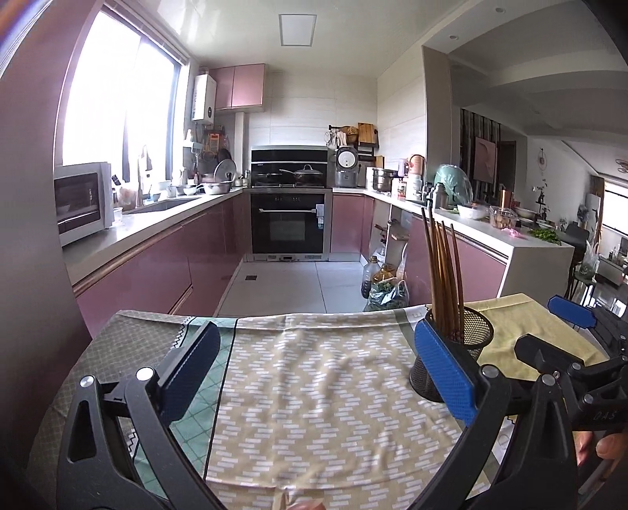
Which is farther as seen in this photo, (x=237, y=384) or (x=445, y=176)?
(x=445, y=176)

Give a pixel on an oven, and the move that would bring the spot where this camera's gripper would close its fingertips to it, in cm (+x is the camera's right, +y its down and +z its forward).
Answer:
[289,224], offset (-28.2, -33.5, 234.1)

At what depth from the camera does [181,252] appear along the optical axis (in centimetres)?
99.8

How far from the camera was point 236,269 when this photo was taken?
2.217 meters

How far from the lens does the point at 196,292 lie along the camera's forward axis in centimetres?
117.2

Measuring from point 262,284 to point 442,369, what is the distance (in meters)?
2.104

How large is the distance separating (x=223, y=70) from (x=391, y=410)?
3157 mm

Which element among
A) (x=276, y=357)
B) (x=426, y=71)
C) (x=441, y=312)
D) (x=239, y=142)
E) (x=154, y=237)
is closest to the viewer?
(x=441, y=312)

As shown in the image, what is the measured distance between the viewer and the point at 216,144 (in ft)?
7.999

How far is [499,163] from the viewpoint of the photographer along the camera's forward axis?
3.047 meters

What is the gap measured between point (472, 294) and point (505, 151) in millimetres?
4003

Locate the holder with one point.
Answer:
(426, 381)

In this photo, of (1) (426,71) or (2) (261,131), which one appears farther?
(2) (261,131)

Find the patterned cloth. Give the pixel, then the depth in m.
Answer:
[314, 385], 0.270 m

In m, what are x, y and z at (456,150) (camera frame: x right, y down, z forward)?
(2.051, -1.512, 2.875)

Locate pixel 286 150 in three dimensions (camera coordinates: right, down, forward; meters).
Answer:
(-0.344, -1.183, 2.605)

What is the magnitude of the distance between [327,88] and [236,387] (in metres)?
3.161

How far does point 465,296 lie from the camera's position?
884 millimetres

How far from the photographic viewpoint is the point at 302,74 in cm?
240.1

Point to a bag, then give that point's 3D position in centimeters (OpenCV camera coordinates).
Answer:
(383,286), at (43.0, 21.7, 151.0)

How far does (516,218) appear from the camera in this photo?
80.3cm
